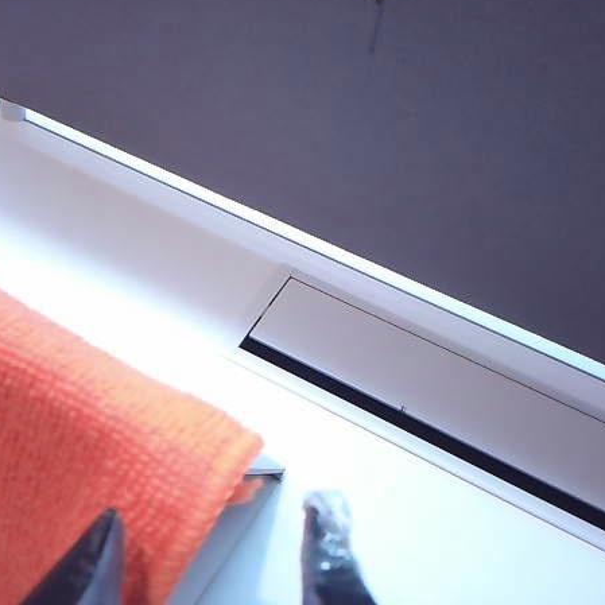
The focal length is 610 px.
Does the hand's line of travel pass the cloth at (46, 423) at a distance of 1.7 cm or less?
No.
